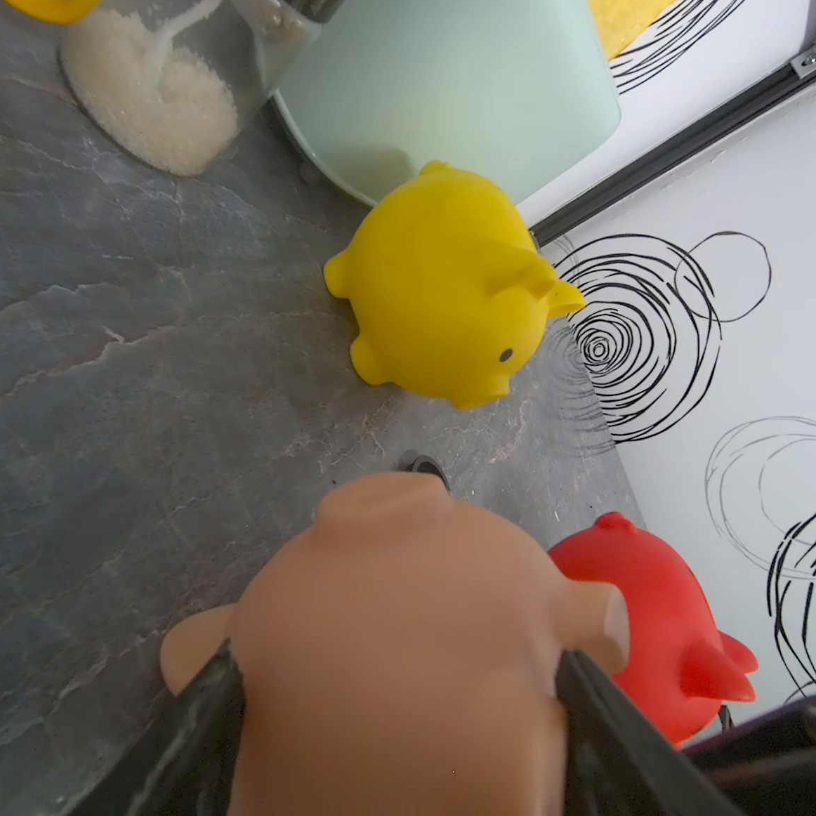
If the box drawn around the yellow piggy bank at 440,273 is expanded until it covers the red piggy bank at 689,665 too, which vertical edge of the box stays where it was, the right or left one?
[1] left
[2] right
1
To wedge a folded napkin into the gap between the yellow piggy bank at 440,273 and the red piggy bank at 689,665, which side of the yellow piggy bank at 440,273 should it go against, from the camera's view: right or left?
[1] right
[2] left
1
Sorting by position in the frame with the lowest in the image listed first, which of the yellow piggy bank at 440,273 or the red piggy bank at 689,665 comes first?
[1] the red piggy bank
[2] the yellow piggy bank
1
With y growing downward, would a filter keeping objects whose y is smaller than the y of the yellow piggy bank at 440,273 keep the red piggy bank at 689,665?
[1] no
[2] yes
1
